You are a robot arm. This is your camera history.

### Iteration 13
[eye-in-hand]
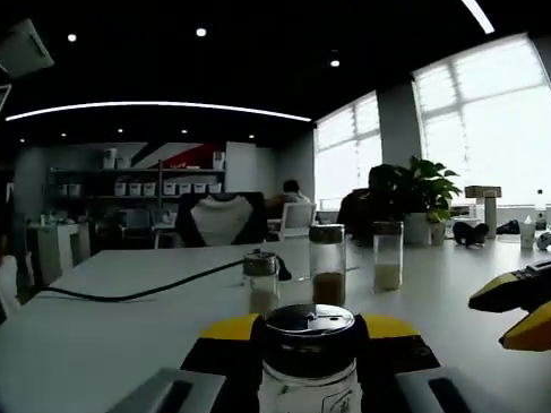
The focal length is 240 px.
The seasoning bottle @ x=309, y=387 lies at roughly 85 millimetres from the camera.
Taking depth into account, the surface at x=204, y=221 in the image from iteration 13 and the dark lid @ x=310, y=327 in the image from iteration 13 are 1106 millimetres apart.
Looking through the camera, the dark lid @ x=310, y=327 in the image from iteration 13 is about 94 millimetres away.

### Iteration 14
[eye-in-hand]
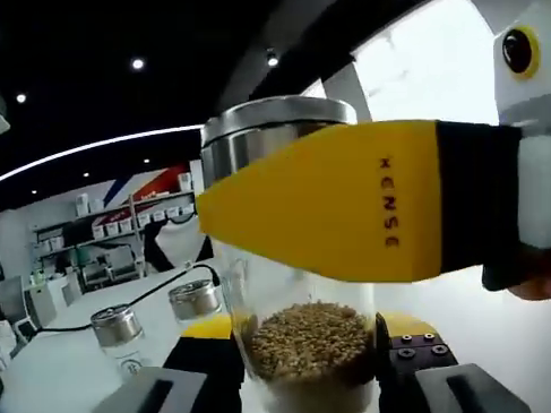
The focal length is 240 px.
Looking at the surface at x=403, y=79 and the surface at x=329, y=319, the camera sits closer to the surface at x=329, y=319.

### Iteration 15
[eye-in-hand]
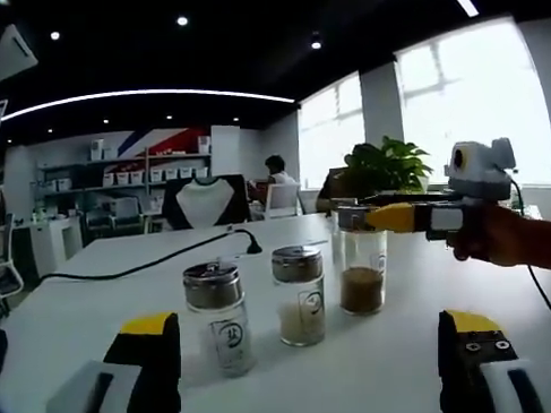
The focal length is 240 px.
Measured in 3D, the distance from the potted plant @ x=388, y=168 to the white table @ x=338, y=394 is 909 millimetres.
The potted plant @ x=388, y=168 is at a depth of 877 millimetres.
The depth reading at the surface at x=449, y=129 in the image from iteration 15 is 1882 millimetres.
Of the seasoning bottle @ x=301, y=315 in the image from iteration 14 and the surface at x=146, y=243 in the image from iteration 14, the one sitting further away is the surface at x=146, y=243 in the image from iteration 14.
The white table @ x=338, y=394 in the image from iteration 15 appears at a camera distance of 124 millimetres.
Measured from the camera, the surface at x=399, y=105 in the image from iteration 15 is 2369 millimetres away.
